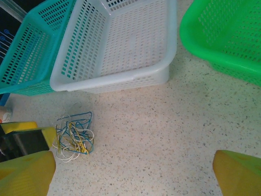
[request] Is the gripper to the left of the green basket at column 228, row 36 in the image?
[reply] yes
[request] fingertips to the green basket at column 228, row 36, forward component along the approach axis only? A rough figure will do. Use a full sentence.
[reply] The forward offset of the green basket at column 228, row 36 from the gripper's fingertips along the tool axis is 24 centimeters.
